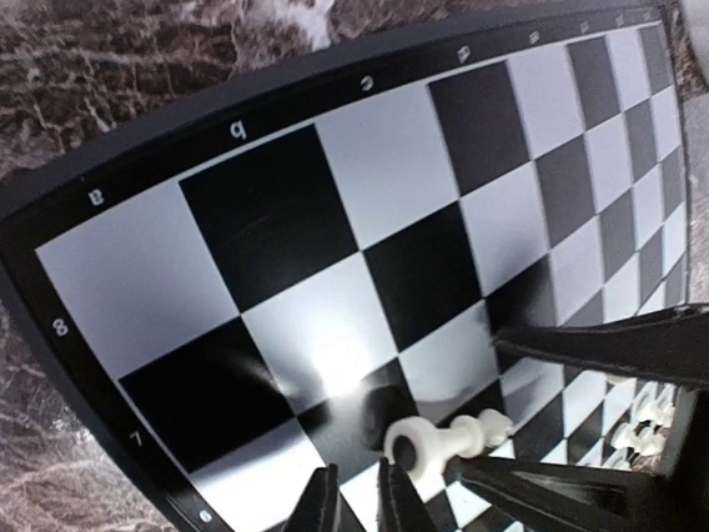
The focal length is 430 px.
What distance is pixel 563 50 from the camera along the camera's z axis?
0.119 metres

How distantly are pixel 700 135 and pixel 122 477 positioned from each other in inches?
14.44

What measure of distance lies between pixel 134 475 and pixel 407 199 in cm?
9.7

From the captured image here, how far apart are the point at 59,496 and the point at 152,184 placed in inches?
3.86

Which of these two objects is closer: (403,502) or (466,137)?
(403,502)

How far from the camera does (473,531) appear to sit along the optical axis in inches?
6.10

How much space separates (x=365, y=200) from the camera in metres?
0.099

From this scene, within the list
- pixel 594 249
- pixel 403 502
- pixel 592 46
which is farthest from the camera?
pixel 594 249

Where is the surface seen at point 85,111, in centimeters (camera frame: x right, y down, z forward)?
(-6.1, -3.5, 8.0)

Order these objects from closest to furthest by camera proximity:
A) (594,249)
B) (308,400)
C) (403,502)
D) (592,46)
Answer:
(403,502)
(308,400)
(592,46)
(594,249)

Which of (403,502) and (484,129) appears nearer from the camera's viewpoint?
(403,502)

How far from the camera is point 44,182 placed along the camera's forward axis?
67mm

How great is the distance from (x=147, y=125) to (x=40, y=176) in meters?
0.024

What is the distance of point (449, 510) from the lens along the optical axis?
14.3 centimetres

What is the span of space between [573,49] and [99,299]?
157 millimetres

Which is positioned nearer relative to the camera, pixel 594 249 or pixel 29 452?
pixel 29 452

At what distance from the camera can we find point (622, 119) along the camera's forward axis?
0.141m

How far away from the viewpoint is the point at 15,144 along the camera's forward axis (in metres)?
0.074

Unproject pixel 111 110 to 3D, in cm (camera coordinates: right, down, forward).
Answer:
(-5.6, -3.5, 8.3)

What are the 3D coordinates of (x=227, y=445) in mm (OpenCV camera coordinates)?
(-31, 44, 96)

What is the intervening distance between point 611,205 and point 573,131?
0.127 feet

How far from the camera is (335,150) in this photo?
93 millimetres

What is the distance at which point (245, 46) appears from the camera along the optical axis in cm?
9.3
